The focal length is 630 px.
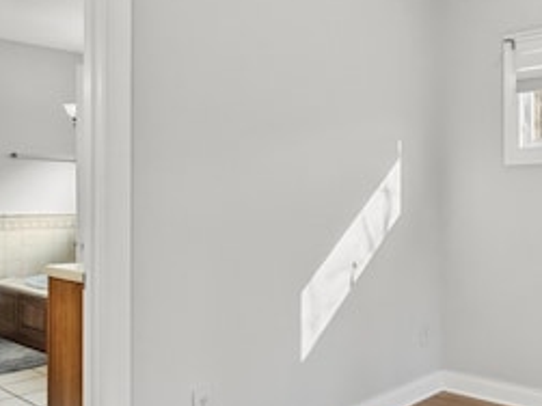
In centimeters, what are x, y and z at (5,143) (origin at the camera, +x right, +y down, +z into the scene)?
(-237, -54, 622)

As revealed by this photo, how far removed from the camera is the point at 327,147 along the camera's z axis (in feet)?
9.86

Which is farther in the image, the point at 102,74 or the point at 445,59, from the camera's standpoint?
the point at 445,59

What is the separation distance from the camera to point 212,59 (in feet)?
8.21

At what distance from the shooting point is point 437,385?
143 inches

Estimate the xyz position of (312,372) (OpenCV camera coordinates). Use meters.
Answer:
(0.20, 0.78, 2.94)

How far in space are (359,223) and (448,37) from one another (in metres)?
1.32

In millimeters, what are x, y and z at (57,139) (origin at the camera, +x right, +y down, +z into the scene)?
(-2025, -621, 6536)

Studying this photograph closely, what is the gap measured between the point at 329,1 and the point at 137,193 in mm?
1397

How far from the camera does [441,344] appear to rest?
3681mm

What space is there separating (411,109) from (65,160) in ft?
13.7

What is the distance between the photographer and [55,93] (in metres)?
6.53

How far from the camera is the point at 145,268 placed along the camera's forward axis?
7.56 ft

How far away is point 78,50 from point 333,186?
4543mm

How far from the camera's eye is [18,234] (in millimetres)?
6347

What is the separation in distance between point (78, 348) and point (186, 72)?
111 cm

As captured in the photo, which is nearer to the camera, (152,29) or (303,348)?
(152,29)

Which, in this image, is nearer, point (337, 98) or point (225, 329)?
point (225, 329)

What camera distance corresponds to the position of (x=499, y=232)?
11.1 ft

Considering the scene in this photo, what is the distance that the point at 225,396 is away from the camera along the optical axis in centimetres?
257

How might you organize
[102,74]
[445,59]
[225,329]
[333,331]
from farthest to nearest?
[445,59] → [333,331] → [225,329] → [102,74]

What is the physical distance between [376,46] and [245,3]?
3.05 ft

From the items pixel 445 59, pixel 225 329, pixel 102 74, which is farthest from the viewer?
pixel 445 59
